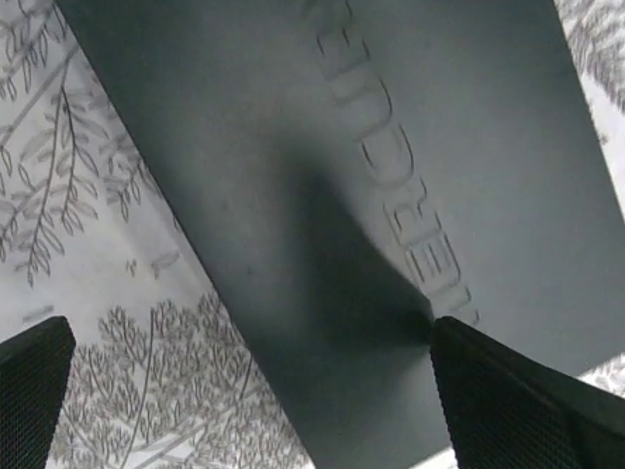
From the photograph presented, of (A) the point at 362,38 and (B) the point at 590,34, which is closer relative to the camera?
(A) the point at 362,38

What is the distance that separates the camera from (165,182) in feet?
0.432

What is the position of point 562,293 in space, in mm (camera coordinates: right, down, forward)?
(64, 15, 161)

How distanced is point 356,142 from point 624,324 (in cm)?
9.0

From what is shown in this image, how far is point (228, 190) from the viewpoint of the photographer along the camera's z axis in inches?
5.31

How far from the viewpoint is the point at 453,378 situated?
0.136 m

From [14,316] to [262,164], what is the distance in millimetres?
80

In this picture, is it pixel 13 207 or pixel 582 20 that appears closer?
pixel 13 207

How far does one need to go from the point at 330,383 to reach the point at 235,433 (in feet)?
0.140

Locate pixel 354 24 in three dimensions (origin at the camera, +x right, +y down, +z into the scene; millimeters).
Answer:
(9, -45, 133)

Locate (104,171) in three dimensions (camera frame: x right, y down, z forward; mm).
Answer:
(-53, -16, 152)

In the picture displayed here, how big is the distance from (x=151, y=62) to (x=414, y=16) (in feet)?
0.192

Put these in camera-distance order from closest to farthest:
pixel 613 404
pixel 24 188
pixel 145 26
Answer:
1. pixel 613 404
2. pixel 145 26
3. pixel 24 188

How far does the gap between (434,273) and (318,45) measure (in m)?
0.060

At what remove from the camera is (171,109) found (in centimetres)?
12.9

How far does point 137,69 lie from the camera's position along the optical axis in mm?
126

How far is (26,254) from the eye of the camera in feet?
0.498

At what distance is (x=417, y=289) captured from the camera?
0.493 feet

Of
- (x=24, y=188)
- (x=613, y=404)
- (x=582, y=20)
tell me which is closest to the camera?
(x=613, y=404)

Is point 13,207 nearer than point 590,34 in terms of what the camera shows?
Yes

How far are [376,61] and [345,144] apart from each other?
19mm

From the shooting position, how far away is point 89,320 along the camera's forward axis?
0.523 feet

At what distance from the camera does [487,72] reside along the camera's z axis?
143 millimetres
